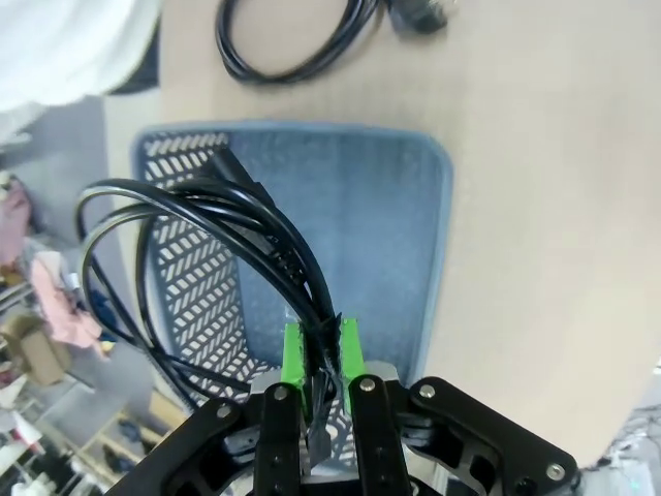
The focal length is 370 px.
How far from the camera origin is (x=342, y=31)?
270mm

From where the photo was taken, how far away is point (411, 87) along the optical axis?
0.28 m

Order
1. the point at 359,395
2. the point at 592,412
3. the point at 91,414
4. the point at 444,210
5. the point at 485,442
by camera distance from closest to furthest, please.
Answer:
the point at 485,442
the point at 359,395
the point at 444,210
the point at 592,412
the point at 91,414

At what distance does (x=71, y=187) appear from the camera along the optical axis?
174.3 cm

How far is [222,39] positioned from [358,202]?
0.20 m

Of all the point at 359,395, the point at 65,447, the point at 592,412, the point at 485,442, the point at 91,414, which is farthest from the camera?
the point at 65,447

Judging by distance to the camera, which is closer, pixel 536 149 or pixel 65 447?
pixel 536 149

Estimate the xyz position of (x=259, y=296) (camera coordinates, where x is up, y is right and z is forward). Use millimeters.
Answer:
(-48, -81, 412)

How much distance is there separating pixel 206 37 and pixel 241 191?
0.28m

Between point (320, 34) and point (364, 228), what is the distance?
18.1cm

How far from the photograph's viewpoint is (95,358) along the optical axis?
2.32 metres

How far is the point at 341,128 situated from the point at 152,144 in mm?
158

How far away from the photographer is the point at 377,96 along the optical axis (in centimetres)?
29.6

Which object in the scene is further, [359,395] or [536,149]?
[536,149]

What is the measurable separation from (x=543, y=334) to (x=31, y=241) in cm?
261.4

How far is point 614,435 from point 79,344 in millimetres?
2743

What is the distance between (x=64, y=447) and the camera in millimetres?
3043

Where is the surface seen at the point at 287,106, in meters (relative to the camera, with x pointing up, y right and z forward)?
(0.134, -0.040, 0.323)

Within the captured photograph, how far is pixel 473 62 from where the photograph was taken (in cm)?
26.0

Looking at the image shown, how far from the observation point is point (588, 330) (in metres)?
0.31

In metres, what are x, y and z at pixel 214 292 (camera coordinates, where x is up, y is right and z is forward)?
(-0.040, -0.121, 0.371)

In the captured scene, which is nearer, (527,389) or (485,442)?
(485,442)

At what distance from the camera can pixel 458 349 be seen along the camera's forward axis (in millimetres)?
363
